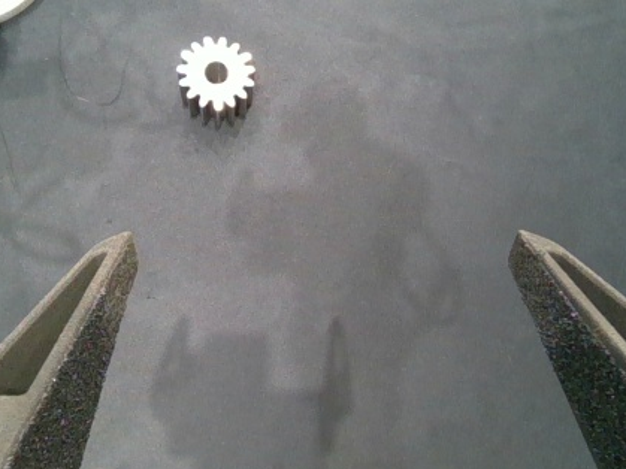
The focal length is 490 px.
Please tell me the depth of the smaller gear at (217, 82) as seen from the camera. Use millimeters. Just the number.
330

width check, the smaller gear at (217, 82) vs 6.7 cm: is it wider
no

